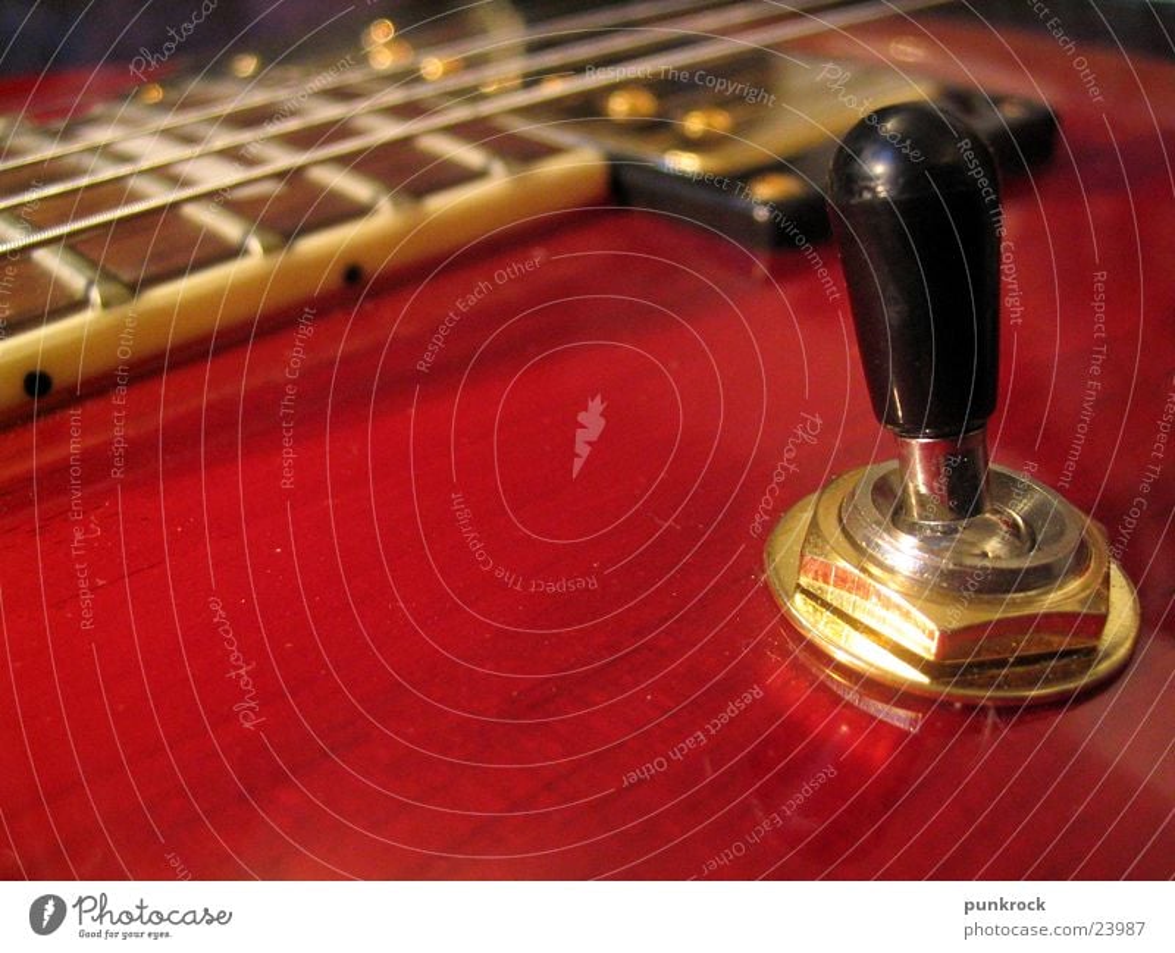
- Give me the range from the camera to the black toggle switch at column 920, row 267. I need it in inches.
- It's about 3.7 in away.
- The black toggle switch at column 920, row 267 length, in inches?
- Around 0.6 in long.
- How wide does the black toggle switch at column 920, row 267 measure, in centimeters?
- It's about 0.7 cm across.
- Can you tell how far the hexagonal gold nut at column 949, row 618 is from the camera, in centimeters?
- Somewhere near 9.6 cm.
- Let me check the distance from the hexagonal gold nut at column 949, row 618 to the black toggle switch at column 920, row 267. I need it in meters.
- ~0.018 m
